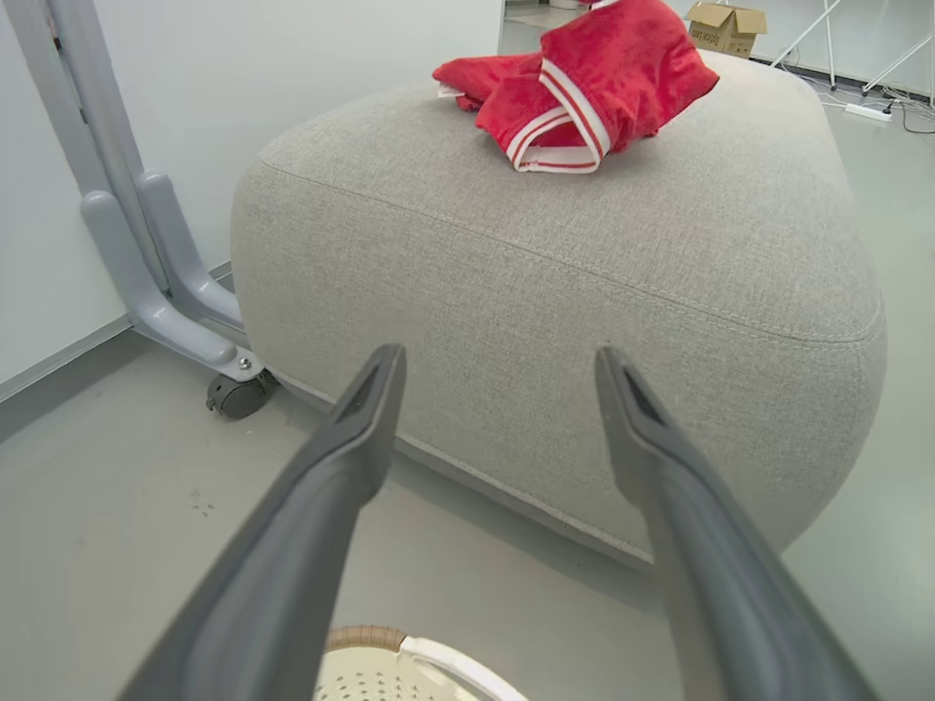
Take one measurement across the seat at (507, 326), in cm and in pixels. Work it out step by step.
True span ≈ 53.3 cm
Endpoints: (257, 354), (876, 286)
Apparent span = √((876 − 257)² + (354 − 286)²) = 623 px
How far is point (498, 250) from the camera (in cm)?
33.0
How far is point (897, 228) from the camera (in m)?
1.221
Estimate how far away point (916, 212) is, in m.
1.317
